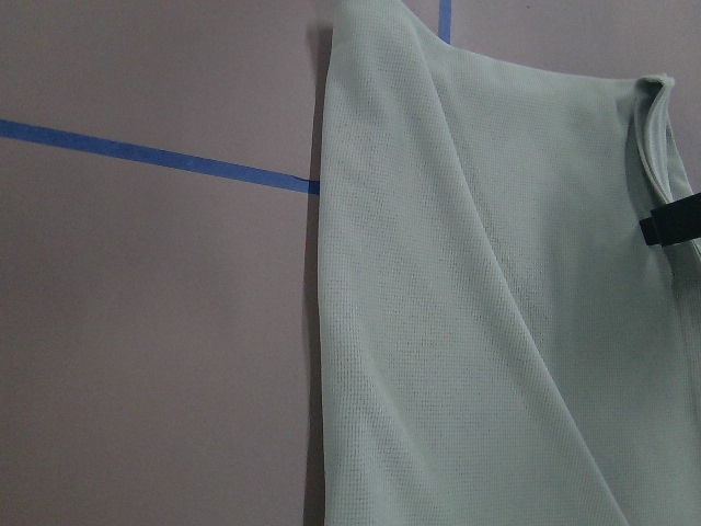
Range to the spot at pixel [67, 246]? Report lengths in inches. 11.0 inches.
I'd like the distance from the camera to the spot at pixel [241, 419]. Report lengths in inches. 11.4 inches.
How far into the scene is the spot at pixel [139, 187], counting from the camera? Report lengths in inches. 11.7 inches.
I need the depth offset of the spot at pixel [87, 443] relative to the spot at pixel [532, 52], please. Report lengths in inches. -5.4 inches.
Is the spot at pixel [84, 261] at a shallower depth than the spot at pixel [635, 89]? Yes.
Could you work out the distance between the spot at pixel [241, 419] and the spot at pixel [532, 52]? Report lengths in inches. 13.7 inches.
